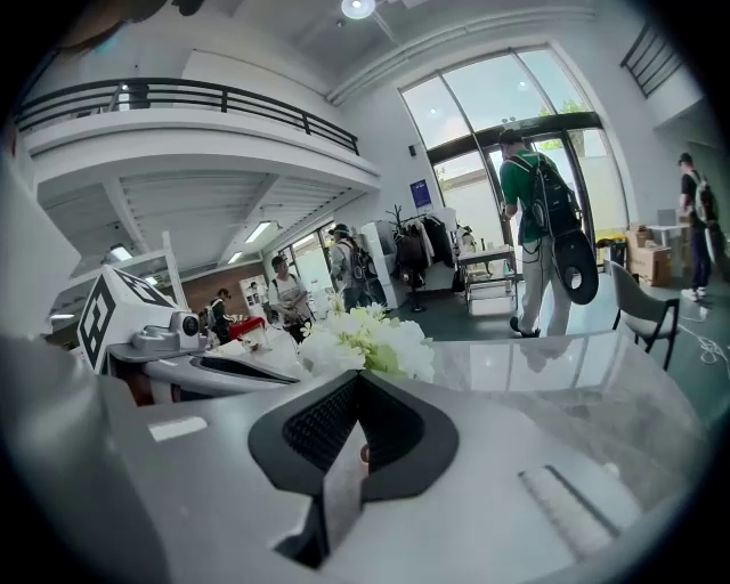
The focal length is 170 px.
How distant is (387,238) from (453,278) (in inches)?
58.60

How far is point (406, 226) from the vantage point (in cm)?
297.4

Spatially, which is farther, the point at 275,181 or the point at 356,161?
the point at 356,161

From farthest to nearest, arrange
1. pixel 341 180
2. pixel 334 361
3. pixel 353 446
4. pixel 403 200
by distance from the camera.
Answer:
pixel 403 200
pixel 341 180
pixel 353 446
pixel 334 361

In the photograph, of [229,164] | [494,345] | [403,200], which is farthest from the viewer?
[403,200]

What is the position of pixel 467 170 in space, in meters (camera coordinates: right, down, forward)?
(1.904, -2.122, 2.516)

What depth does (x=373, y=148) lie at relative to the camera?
3080mm

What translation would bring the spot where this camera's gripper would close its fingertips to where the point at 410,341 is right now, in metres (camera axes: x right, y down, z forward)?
(0.052, -0.001, 0.049)

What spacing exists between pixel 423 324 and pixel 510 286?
1.380 metres

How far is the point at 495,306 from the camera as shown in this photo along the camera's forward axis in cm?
216.4

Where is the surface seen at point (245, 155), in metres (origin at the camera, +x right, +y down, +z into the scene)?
(-1.148, -1.293, 1.263)

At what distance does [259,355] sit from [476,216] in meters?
5.220

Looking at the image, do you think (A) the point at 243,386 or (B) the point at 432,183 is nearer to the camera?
(A) the point at 243,386

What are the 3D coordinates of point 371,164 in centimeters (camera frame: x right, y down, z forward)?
(17.1, -238.3, 296.4)

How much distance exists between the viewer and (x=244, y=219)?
287.5 cm

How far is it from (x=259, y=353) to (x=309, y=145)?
4084 mm

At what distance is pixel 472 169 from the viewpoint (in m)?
2.453

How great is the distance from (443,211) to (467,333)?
1.982 meters

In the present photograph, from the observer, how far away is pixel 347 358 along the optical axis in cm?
13.1

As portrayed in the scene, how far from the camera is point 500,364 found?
363 millimetres

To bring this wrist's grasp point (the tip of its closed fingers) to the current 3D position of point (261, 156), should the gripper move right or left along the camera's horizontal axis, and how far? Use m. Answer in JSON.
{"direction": "left", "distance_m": 1.043}

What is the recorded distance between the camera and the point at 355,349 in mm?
134

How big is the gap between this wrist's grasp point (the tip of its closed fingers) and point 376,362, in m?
0.039

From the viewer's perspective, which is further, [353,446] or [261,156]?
[261,156]

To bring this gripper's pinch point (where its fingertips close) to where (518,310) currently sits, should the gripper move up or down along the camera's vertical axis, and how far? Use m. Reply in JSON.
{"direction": "down", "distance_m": 0.263}

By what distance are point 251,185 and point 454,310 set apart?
368.3cm

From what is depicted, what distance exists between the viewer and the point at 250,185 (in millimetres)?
2155
